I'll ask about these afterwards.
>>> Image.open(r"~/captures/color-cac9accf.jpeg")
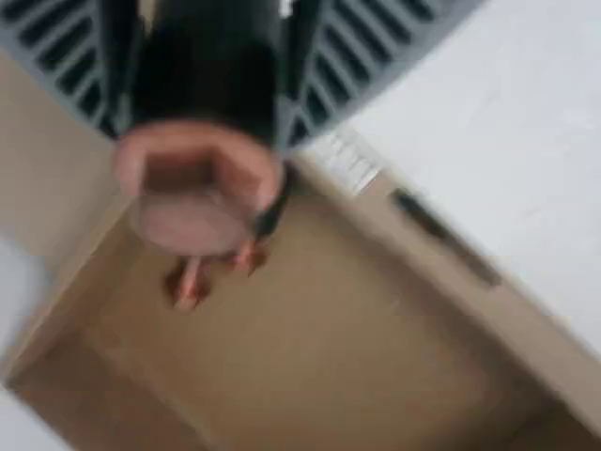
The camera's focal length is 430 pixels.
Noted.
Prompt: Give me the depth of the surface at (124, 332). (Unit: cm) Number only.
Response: 28.4

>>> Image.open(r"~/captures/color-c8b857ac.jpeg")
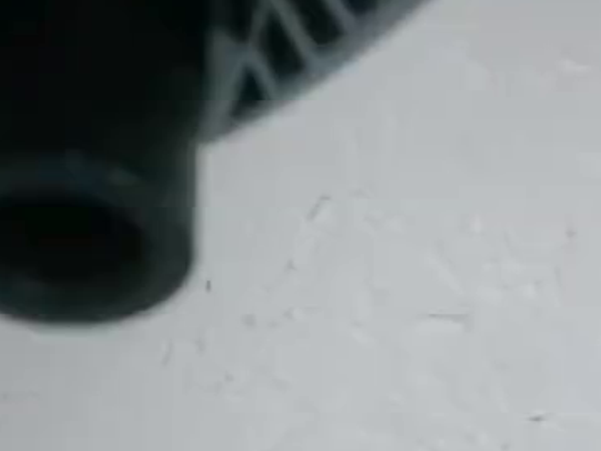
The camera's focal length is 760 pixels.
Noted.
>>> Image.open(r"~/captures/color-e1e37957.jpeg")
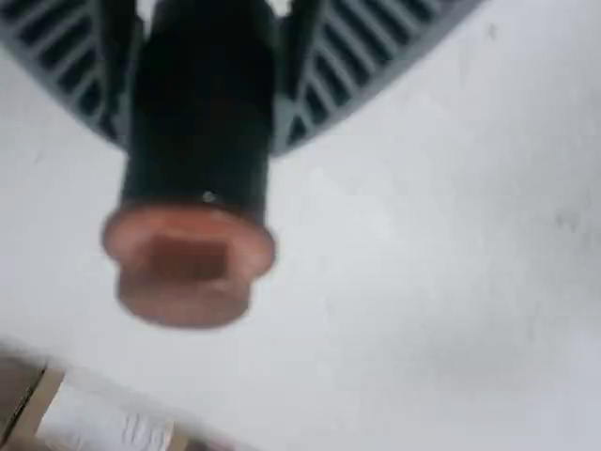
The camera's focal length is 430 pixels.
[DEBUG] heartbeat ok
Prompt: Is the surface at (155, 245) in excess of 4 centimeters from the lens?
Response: yes

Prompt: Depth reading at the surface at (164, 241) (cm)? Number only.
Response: 9.5

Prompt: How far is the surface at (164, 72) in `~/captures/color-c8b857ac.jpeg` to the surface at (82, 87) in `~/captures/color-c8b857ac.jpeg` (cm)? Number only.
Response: 0.7

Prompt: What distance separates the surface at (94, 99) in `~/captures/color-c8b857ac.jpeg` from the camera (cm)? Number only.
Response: 5.1

